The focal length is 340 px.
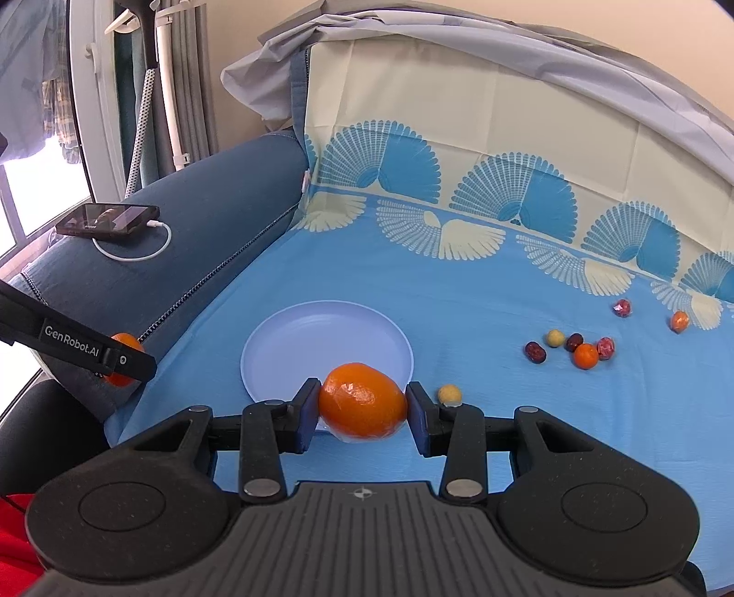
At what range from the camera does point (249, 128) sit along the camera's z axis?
960 mm

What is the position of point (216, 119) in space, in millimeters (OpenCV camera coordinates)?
(-507, -639, 966)

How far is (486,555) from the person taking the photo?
39 mm

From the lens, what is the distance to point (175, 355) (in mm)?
387

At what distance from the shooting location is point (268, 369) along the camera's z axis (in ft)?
1.29

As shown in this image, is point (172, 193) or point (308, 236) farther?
point (308, 236)

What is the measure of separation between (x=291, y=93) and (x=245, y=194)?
12.85 inches

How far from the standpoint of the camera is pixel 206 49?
79.1cm

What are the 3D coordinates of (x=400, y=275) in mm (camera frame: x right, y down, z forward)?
(58, -52, 565)

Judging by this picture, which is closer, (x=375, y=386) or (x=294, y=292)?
(x=375, y=386)

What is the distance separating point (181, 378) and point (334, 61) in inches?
26.99

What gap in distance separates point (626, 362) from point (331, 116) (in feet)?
2.38

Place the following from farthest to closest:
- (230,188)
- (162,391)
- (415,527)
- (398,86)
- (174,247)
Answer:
(398,86) > (230,188) > (174,247) > (162,391) > (415,527)

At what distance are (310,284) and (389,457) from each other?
307 mm

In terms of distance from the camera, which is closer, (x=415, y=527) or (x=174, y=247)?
(x=415, y=527)

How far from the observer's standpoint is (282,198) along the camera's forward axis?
0.65 meters

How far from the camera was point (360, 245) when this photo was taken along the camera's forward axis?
2.086 feet

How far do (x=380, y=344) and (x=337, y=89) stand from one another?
22.07 inches

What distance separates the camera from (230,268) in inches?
20.89

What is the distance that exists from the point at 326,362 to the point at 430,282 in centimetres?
23.4

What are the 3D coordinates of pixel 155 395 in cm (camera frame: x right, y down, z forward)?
(-24.6, 10.3, 33.8)

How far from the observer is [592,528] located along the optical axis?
0.127ft

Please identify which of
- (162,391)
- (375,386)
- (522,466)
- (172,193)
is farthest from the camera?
(172,193)
